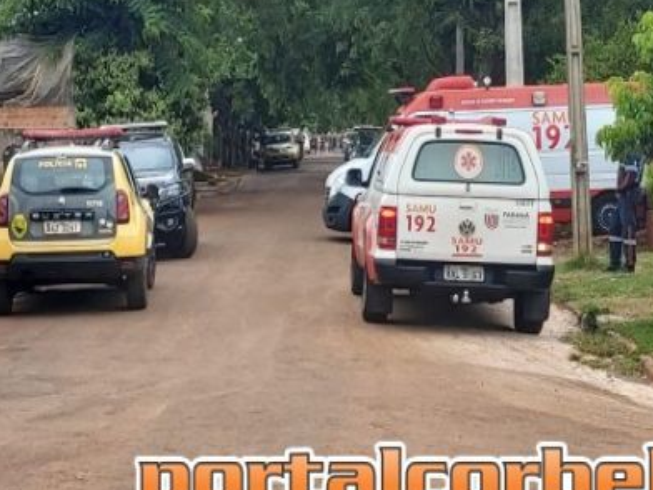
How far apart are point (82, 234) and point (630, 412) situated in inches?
251

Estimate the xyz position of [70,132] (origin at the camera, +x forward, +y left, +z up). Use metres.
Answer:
(18.36, 3.50, 1.54)

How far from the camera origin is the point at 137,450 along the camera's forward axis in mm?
7551

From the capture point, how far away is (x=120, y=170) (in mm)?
14349

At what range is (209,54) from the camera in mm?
33047

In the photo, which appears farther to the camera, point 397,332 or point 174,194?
point 174,194

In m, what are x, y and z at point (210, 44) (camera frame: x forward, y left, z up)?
(34.26, 2.95, 5.12)

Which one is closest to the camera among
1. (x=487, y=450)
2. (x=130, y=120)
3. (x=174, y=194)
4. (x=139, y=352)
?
(x=487, y=450)

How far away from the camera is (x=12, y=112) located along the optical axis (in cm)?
3211

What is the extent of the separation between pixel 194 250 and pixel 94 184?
22.8ft

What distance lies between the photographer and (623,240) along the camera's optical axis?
18064 mm

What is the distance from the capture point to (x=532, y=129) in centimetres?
2390

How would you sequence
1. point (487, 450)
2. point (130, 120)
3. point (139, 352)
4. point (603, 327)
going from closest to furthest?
point (487, 450) → point (139, 352) → point (603, 327) → point (130, 120)

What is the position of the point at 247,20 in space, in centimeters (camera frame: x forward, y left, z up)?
(3879, 228, 646)

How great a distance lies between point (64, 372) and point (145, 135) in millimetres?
11022

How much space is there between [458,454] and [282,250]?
1444 cm

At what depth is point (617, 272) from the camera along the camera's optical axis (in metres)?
18.1

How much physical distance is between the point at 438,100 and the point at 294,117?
3564cm

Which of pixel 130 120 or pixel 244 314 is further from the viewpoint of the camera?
pixel 130 120

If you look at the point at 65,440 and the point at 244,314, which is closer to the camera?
the point at 65,440

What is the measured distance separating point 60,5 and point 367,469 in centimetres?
2663

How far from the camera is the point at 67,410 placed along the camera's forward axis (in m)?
8.90

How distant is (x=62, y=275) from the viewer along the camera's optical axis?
13.8m
